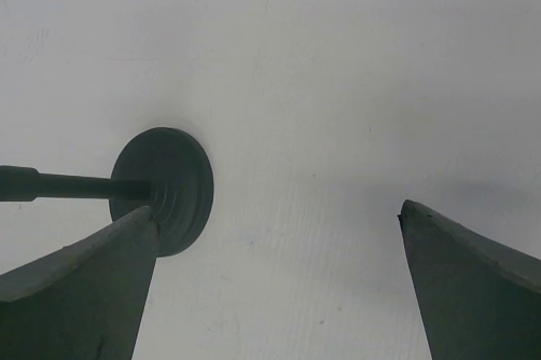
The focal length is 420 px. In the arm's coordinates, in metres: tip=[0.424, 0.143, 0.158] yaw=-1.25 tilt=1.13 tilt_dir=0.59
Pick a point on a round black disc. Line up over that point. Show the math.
Round black disc: pixel (166, 157)
Going straight down, the gripper lands at: (389, 224)
Offset right in the picture ≈ -0.180 m
Offset up in the picture ≈ 0.057 m
Picture right, in the arm's axes = (cos(yaw), sin(yaw)) = (cos(-1.25), sin(-1.25)) = (0.315, -0.949)
Picture up, in the arm's axes = (-sin(yaw), cos(yaw)) = (0.949, 0.315)
Move = offset right · picture right + offset up · picture up = -0.180 · (0.315, -0.949) + 0.057 · (0.949, 0.315) = (-0.003, 0.189) m
Goal = tip + move = (0.424, 0.143) + (-0.003, 0.189) = (0.421, 0.332) m
Length of the move = √((-0.003)² + 0.189²) = 0.189 m
Already lined up (within 0.02 m)? 0.189 ≥ 0.02, so no
